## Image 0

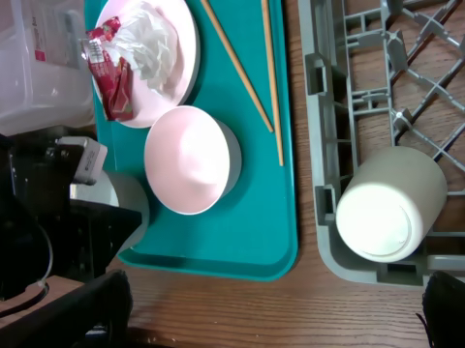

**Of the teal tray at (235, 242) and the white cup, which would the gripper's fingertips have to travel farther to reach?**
teal tray

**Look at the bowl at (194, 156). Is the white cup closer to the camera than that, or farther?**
closer

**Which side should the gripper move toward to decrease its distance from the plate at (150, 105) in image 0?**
left

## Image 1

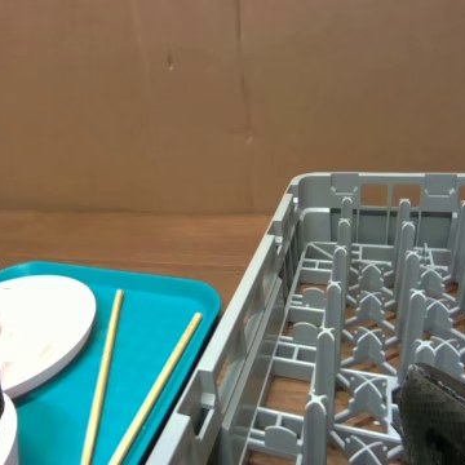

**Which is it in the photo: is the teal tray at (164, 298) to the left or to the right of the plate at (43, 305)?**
right

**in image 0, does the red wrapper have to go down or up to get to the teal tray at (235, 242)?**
down

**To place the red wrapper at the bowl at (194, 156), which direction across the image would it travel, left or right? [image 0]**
right

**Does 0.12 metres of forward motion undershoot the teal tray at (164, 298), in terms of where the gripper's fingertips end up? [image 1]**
yes

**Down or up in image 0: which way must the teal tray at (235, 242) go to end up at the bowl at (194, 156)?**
up

